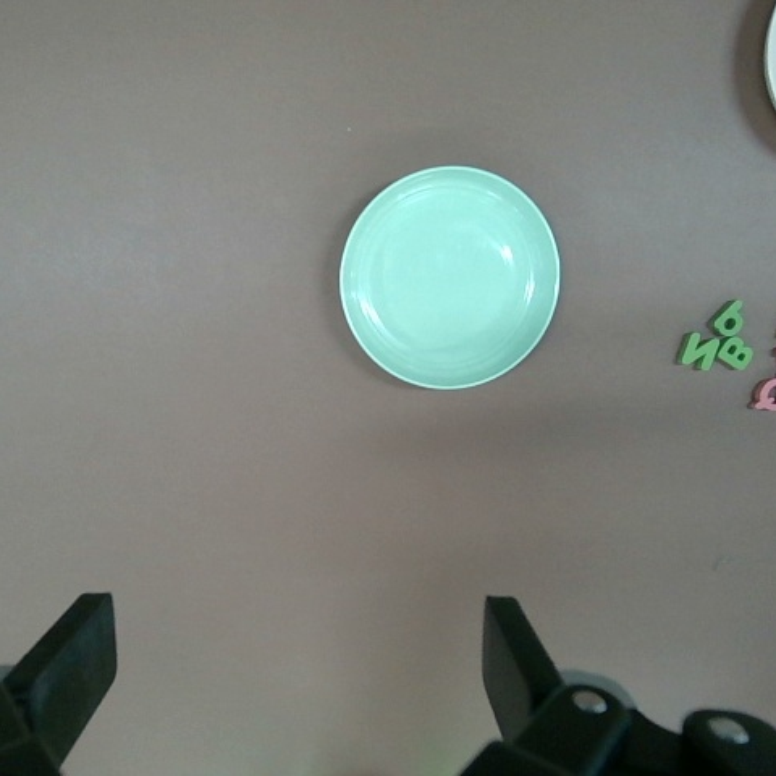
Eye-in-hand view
The width of the green plate is 199 mm.
